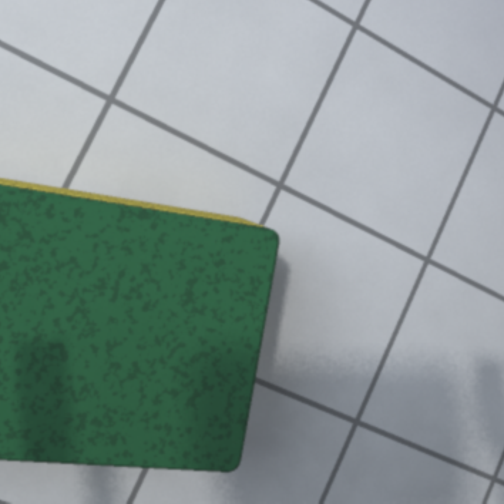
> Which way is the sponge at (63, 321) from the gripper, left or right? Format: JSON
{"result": "left"}
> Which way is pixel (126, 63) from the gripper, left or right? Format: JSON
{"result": "left"}
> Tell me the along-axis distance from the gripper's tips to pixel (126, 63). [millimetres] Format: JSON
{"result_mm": 98}
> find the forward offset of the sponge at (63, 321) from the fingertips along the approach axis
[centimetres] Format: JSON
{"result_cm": 4.3}
